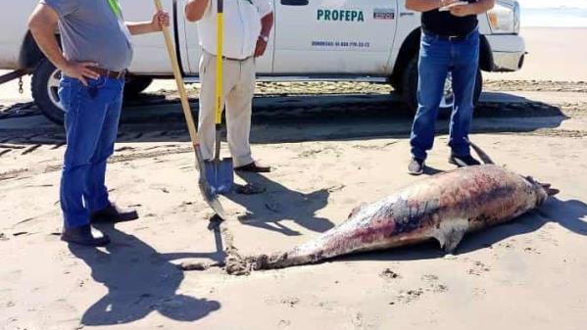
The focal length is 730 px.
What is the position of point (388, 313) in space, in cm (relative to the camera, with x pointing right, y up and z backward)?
(50, -78, -379)

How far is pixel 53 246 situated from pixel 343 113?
4.48 metres

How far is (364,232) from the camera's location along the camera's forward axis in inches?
176

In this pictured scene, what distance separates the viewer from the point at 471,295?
3.97 meters

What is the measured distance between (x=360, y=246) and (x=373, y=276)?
0.30 metres

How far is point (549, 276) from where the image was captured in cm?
417

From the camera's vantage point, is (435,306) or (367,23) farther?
(367,23)

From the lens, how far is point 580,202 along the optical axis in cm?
535

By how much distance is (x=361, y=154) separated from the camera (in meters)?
6.81

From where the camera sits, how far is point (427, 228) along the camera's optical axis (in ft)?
14.9

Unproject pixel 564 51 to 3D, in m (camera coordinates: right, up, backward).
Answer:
(5.14, 2.16, -13.64)

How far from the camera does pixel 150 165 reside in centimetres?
654

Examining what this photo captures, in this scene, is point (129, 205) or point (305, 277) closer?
point (305, 277)

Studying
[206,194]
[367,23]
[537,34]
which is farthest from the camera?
[537,34]

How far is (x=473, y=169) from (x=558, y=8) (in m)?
20.2

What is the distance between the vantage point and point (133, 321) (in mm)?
3816

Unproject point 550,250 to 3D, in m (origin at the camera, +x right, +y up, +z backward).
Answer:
(1.62, -0.54, -4.51)

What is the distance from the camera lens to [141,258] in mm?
4635

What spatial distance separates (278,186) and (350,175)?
0.63 meters

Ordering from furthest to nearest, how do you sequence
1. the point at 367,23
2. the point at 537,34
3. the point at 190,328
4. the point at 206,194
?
the point at 537,34 → the point at 367,23 → the point at 206,194 → the point at 190,328

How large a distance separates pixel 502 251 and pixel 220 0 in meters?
2.66

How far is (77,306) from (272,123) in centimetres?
439

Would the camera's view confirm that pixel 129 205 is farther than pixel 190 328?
Yes
